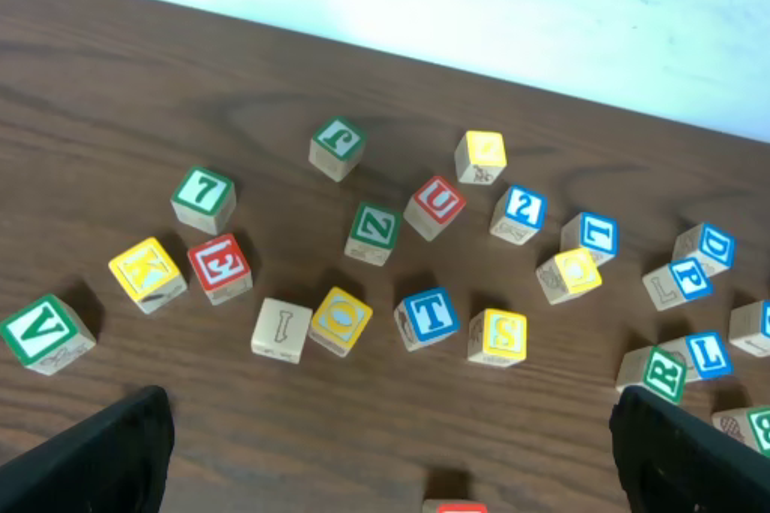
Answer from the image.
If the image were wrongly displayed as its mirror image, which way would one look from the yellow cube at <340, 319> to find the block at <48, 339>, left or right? Right
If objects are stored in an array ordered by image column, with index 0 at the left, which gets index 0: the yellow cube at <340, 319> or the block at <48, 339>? The block
